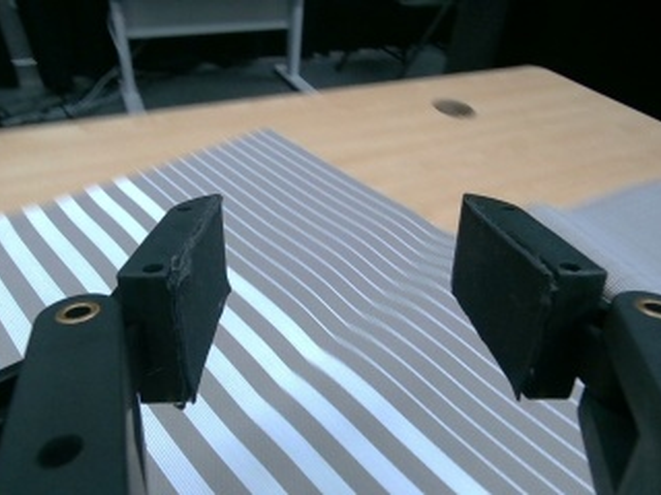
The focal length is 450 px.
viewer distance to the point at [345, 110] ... 564 millimeters.
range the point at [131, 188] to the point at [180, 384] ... 348 millimeters.
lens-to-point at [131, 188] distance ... 386 millimeters.
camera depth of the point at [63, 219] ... 347 millimeters.
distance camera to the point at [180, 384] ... 81 millimeters.
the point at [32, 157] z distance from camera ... 404 millimeters.
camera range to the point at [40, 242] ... 324 millimeters.
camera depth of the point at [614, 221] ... 420 millimeters.
